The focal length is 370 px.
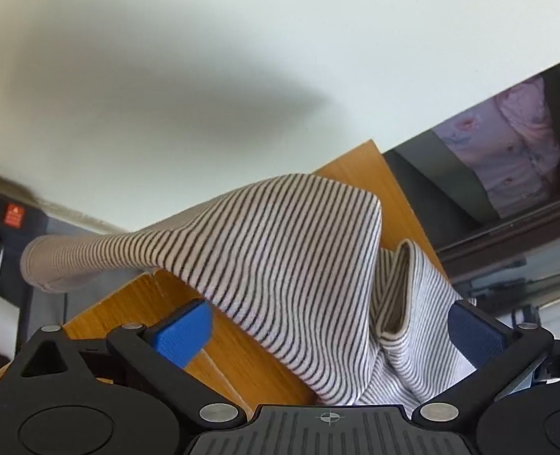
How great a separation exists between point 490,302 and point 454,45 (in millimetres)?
1748

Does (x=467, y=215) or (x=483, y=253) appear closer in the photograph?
(x=483, y=253)

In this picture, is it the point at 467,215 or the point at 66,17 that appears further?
the point at 467,215

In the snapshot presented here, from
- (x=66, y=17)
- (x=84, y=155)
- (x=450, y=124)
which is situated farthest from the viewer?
(x=450, y=124)

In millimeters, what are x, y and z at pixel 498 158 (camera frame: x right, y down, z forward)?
(988, -313, 1500)

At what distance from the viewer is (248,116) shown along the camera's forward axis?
39.3 centimetres

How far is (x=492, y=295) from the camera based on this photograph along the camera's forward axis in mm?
1740

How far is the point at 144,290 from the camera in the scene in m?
0.151

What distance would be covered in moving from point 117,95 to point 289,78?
18.2 centimetres

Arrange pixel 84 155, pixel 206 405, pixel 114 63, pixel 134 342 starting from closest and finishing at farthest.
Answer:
1. pixel 206 405
2. pixel 134 342
3. pixel 114 63
4. pixel 84 155

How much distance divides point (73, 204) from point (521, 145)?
167.4 cm

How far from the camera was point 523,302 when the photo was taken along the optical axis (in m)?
1.580

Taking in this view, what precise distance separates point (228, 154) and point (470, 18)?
1.012 feet

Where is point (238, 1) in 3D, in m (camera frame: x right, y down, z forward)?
(-0.039, -0.184, 0.269)

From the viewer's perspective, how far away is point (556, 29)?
0.257 metres

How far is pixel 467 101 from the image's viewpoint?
362 mm

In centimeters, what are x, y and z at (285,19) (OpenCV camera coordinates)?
(0.0, -17.5, 28.6)

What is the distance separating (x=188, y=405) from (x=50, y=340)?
4.5cm

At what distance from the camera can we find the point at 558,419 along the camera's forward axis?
4.8 cm

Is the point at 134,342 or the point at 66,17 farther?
the point at 66,17

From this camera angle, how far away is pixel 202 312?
0.135 metres

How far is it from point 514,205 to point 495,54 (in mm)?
1822

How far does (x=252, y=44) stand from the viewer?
310 mm
